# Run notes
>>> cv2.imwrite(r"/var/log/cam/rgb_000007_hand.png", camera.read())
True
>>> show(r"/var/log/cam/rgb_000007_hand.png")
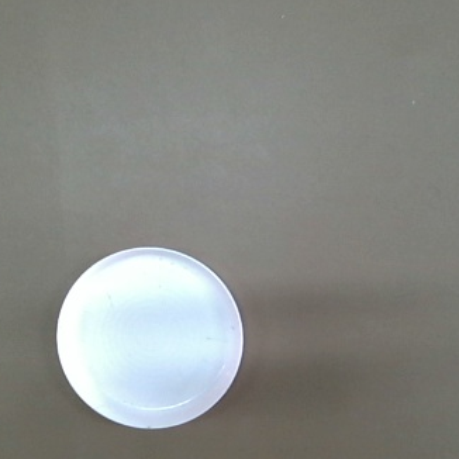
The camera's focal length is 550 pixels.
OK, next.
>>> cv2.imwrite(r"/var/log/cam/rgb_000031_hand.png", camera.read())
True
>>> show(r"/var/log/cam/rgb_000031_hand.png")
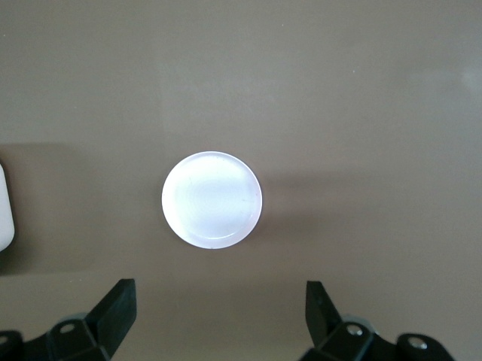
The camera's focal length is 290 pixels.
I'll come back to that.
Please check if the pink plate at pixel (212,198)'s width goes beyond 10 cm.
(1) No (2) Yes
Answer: 2
